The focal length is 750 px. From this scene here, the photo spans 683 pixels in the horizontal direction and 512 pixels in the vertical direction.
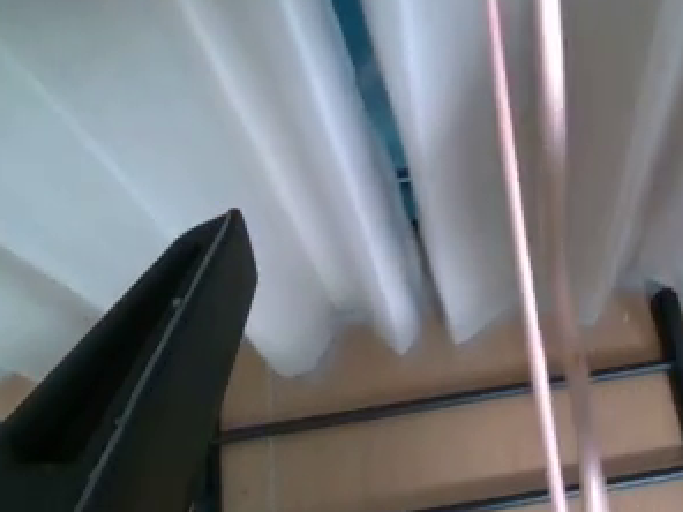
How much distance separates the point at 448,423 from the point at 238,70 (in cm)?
72.0

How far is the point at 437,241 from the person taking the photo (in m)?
0.810

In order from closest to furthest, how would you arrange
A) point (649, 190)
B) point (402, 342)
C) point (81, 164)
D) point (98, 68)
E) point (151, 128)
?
1. point (98, 68)
2. point (151, 128)
3. point (81, 164)
4. point (649, 190)
5. point (402, 342)

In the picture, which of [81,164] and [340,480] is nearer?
[81,164]

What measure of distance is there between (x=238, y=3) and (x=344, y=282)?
592 mm

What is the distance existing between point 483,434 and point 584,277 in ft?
1.042

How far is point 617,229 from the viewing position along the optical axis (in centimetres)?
84.3

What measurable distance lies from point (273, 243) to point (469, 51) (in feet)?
1.336

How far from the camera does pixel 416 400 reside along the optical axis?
1194mm

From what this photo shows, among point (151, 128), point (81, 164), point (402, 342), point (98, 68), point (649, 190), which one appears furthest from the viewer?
point (402, 342)

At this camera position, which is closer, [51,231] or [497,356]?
[51,231]

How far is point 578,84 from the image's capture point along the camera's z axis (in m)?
0.641

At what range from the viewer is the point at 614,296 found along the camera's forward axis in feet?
3.935

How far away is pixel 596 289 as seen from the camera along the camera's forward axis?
1.012m

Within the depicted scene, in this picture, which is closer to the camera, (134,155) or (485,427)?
(134,155)

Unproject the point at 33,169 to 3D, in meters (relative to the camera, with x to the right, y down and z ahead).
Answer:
(-0.273, -0.078, 0.743)

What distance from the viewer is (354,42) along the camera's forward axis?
1.791 feet

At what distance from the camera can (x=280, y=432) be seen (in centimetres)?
121.6

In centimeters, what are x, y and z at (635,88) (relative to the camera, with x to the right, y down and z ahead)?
(24.2, -14.0, 59.5)

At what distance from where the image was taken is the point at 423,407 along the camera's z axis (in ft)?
3.888

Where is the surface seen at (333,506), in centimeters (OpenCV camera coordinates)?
(-0.9, 38.0, 116.1)

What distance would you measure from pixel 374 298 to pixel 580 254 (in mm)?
274

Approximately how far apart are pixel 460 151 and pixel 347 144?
111 mm
